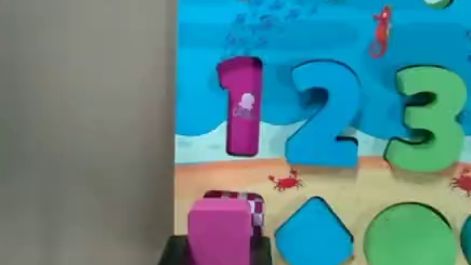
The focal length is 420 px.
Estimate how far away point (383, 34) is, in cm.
15.4
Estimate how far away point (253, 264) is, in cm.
12.7
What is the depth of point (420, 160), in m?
0.156
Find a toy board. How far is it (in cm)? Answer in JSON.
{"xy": [210, 20], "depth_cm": 15.7}
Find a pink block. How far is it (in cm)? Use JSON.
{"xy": [221, 238], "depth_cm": 14.8}
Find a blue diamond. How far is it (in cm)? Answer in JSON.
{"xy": [314, 240], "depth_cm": 16.6}
